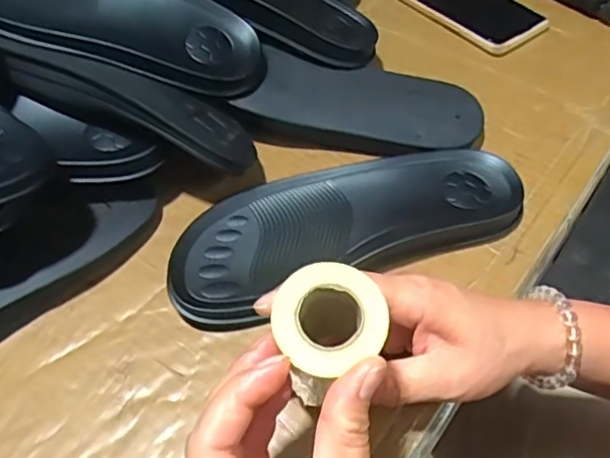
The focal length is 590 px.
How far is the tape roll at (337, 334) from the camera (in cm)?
23.6
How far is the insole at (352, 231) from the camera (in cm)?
40.4
